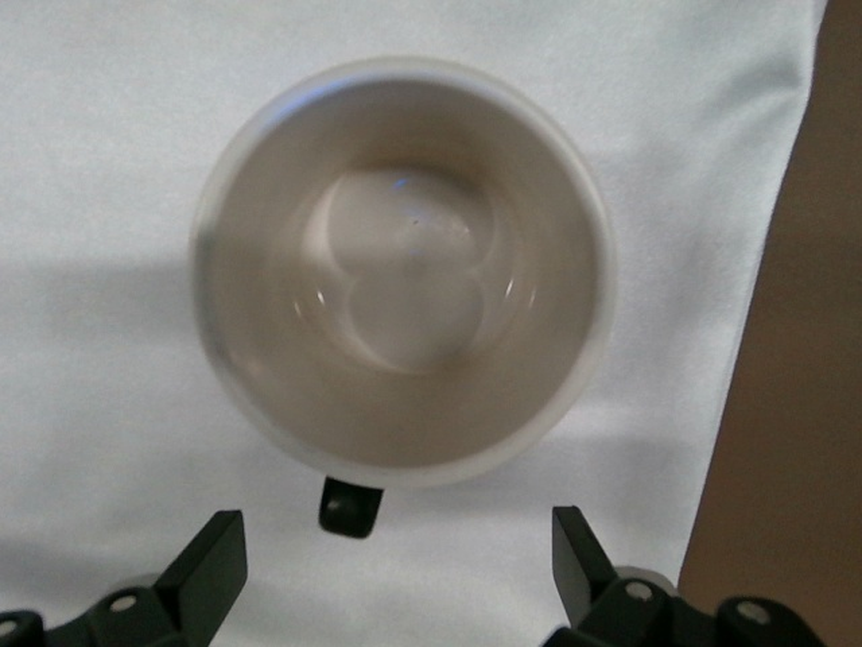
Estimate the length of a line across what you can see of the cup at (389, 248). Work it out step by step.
Real size ~ 9.9 cm
Edge pixels: (303, 84), (503, 463)
Apparent size = sqrt((503 - 303)**2 + (463 - 84)**2) = 429 px
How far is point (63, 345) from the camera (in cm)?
20.1
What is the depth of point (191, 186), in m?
0.193
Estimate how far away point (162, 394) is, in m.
0.203
